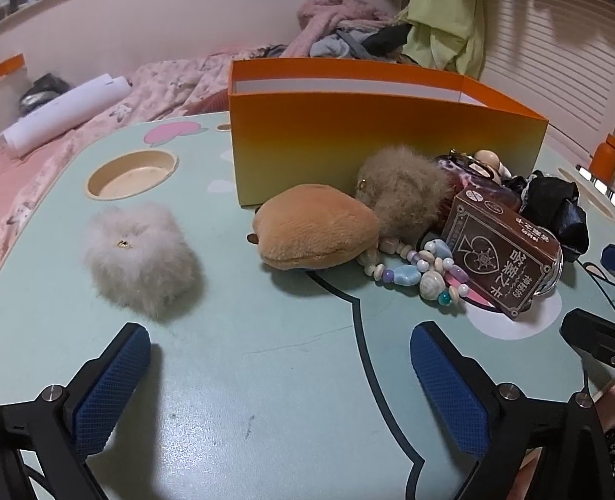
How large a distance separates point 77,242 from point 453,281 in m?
0.232

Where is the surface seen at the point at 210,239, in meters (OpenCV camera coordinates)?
(-0.057, -0.006, 0.176)

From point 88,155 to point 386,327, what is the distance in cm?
33.1

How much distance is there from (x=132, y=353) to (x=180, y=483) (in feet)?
0.174

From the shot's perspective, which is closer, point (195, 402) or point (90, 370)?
point (90, 370)

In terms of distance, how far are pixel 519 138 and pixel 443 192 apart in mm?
111

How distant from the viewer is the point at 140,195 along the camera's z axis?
0.210 m

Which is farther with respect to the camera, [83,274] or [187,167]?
[187,167]

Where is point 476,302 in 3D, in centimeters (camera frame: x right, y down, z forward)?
(9.0, 2.8, 14.5)

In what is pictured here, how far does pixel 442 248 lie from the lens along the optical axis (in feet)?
0.486

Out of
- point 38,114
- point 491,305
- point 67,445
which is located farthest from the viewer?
point 38,114

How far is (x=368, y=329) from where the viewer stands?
136 mm

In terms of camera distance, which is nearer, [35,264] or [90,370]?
[90,370]

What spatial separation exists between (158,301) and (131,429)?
0.205 feet

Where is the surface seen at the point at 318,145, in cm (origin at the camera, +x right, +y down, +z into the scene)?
(0.7, -6.1, 17.4)

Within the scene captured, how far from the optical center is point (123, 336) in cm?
10.0

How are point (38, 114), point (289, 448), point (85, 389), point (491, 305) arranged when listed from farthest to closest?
point (38, 114), point (491, 305), point (289, 448), point (85, 389)

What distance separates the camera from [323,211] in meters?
0.146

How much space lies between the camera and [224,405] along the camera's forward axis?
0.107 m

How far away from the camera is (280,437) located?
99 mm

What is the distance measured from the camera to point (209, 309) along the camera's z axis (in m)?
0.141

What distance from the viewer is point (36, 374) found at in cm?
9.8

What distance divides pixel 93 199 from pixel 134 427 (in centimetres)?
18.9
